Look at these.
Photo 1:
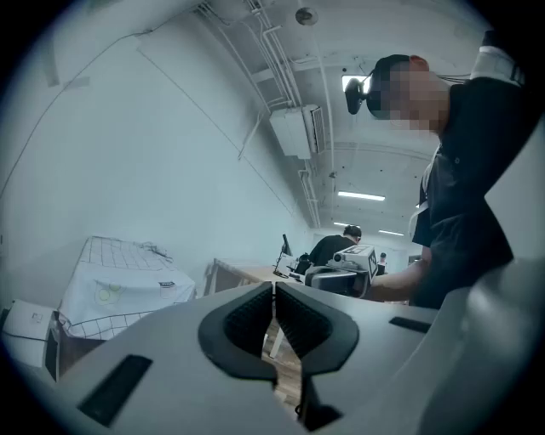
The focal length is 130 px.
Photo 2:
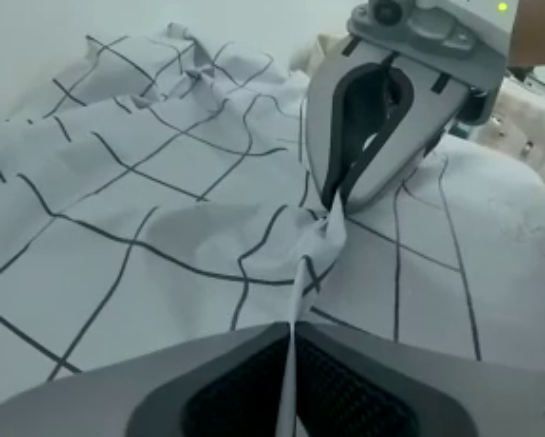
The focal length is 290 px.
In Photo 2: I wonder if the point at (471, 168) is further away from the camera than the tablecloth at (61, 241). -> Yes
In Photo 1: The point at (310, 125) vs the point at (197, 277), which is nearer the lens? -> point at (197, 277)
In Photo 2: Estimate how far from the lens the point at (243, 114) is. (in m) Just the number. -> 0.31
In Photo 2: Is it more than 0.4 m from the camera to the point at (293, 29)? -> Yes
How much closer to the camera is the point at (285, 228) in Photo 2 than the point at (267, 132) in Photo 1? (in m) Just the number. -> 1.92
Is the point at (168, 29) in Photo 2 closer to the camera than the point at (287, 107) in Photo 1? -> Yes
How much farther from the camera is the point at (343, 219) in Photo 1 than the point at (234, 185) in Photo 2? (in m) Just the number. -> 5.62
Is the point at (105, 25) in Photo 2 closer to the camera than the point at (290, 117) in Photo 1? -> Yes
